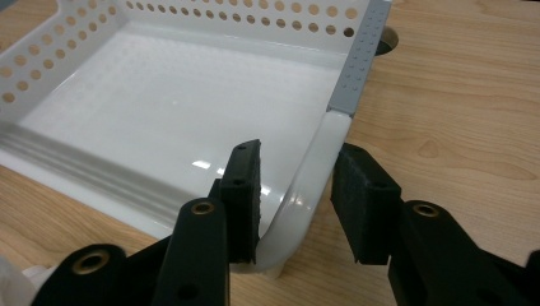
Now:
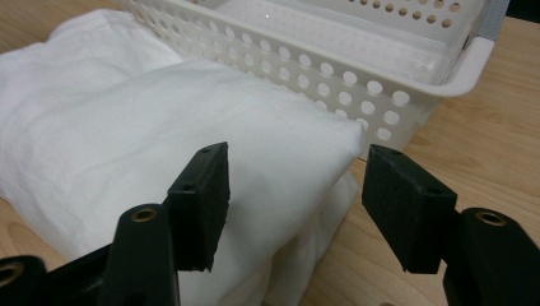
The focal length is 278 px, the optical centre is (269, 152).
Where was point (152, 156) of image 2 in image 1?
out of view
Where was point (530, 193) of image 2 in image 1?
hidden
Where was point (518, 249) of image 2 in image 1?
on the gripper
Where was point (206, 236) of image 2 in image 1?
on the gripper
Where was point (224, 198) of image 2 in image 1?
on the gripper
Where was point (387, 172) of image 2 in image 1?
on the gripper
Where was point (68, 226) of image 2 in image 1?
out of view
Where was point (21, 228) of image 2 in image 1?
out of view
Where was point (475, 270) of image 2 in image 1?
on the gripper
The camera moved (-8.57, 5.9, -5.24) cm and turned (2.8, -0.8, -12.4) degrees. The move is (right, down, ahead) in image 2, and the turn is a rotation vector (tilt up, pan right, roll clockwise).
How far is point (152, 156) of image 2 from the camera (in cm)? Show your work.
Same point in image 1: out of view, so can't triangulate
Depth by eye ≈ 11.4 cm
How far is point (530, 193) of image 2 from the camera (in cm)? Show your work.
Same point in image 1: hidden, so can't triangulate
Depth by eye ≈ 19.1 cm
